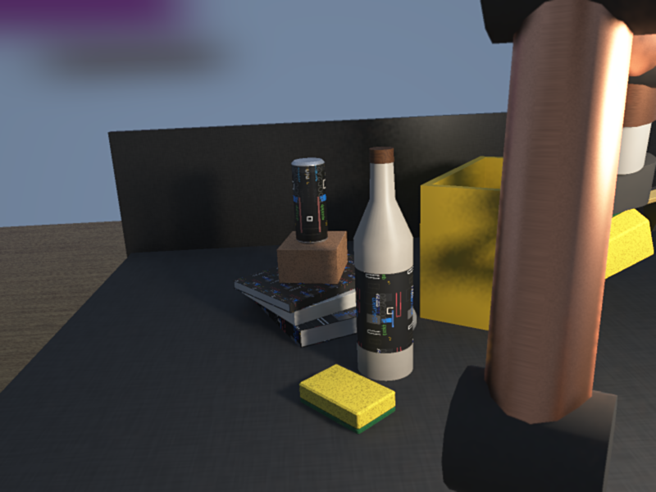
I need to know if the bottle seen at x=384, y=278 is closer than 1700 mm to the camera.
yes
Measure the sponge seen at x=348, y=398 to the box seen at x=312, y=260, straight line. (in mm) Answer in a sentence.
It's about 292 mm.
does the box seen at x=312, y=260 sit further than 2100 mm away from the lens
no
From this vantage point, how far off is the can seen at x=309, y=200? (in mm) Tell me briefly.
Depth: 923 mm.
